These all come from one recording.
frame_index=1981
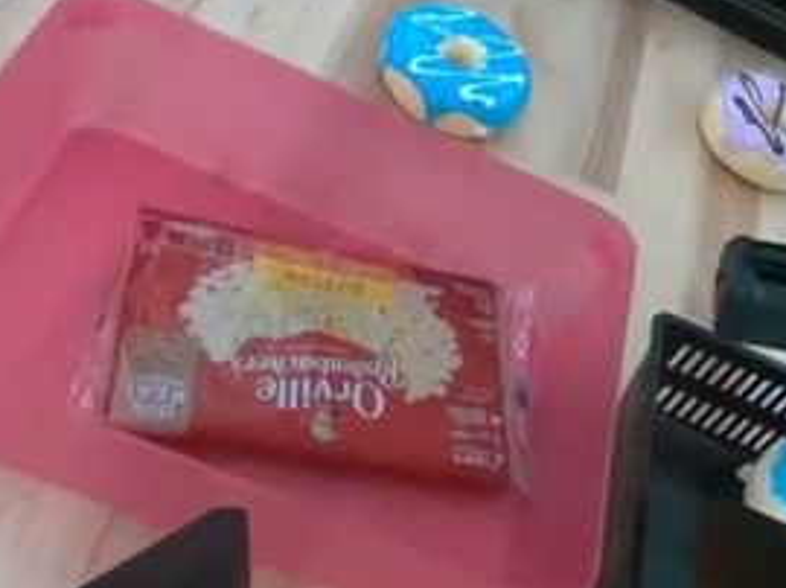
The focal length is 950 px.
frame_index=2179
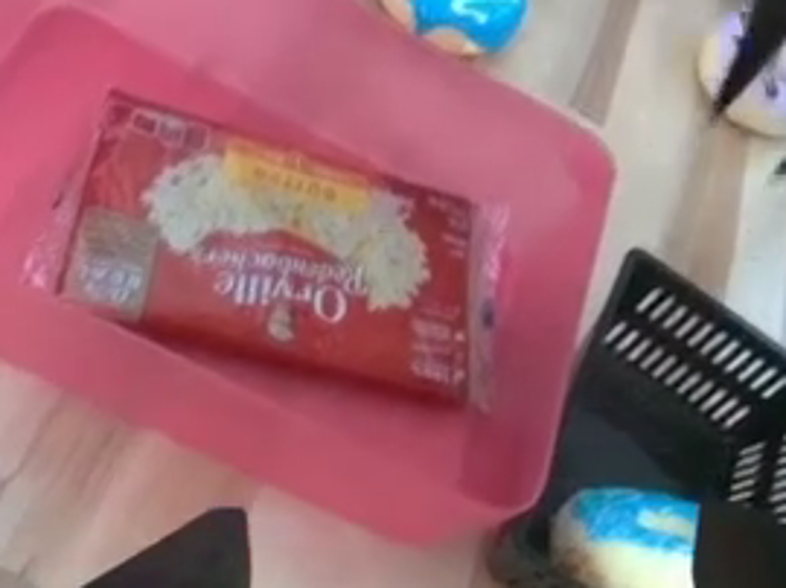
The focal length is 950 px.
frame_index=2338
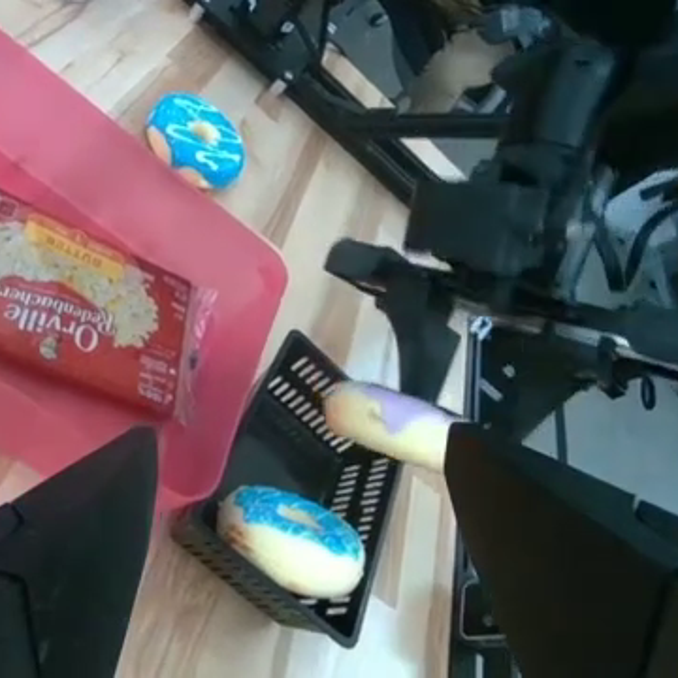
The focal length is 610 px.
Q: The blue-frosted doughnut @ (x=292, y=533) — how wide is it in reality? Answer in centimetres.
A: about 4.8 centimeters
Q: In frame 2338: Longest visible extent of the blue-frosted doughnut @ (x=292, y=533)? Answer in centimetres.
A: about 8.1 centimeters
